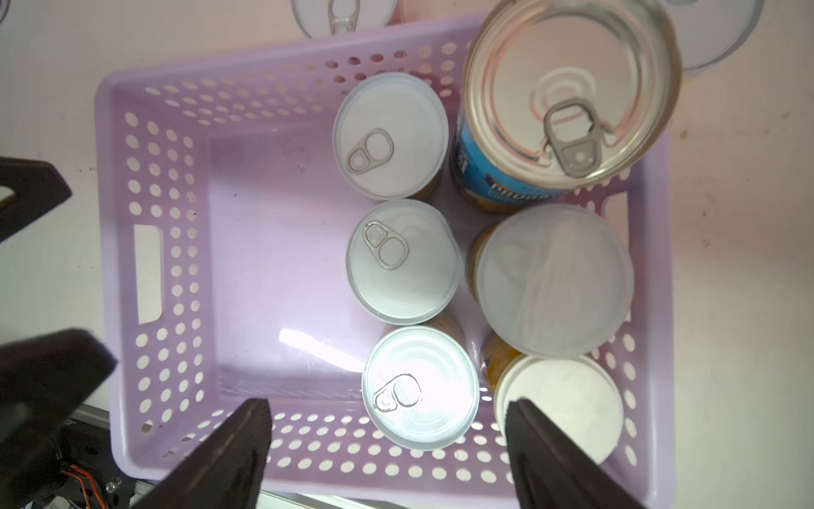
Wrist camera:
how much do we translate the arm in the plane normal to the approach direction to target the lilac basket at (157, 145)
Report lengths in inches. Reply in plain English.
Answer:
7.5 in to the left and 2.3 in up, roughly.
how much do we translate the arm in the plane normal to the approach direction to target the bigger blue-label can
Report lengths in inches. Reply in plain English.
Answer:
3.0 in to the right and 3.6 in up, roughly.
